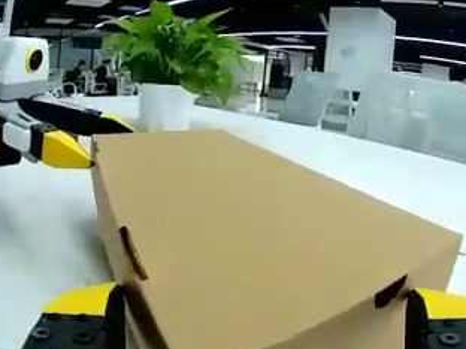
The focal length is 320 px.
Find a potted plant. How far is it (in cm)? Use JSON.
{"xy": [172, 57], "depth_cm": 68.9}
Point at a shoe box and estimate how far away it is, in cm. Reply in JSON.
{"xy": [259, 234], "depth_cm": 13.2}
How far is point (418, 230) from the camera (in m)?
0.140
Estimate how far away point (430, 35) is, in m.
5.001
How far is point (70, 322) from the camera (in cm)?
7.3
